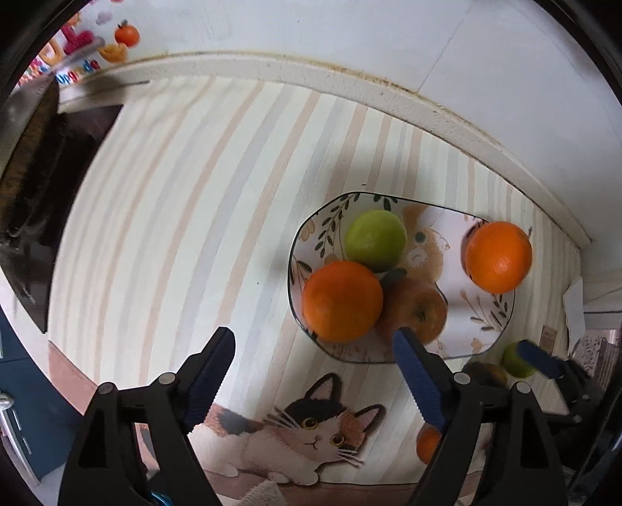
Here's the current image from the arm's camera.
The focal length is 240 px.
The estimated width of the orange near (342, 296) is 2.4 inches.
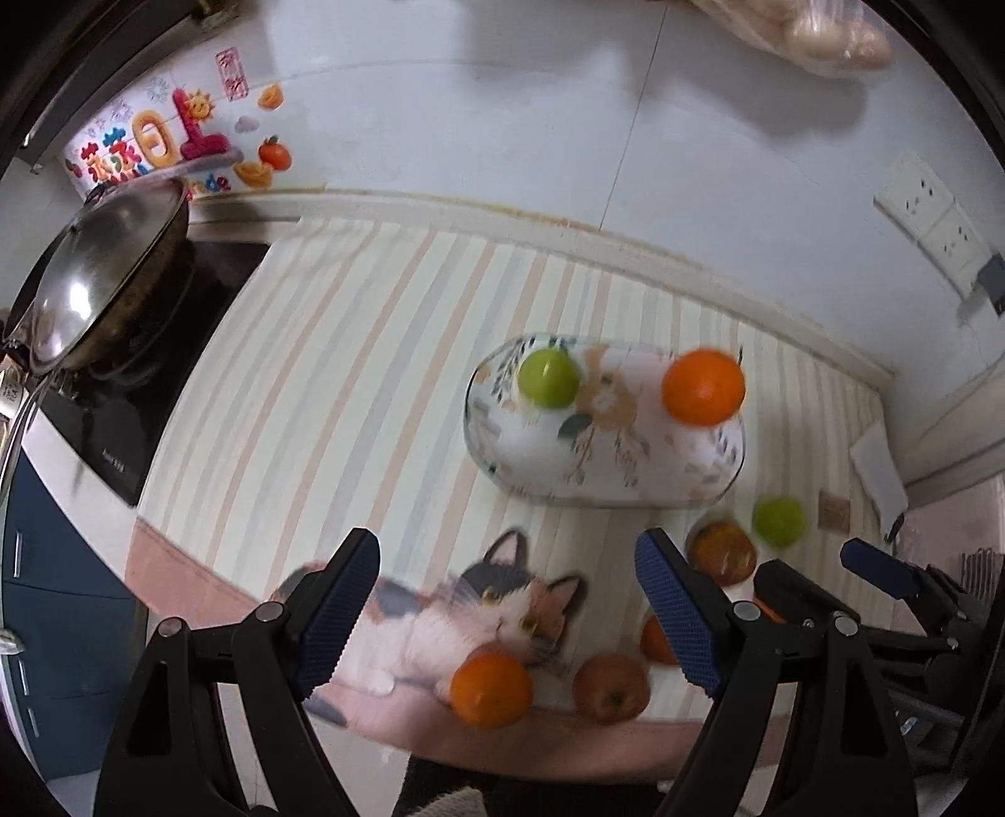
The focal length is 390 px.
The estimated width of the green apple near (549, 376) is 2.1 inches.
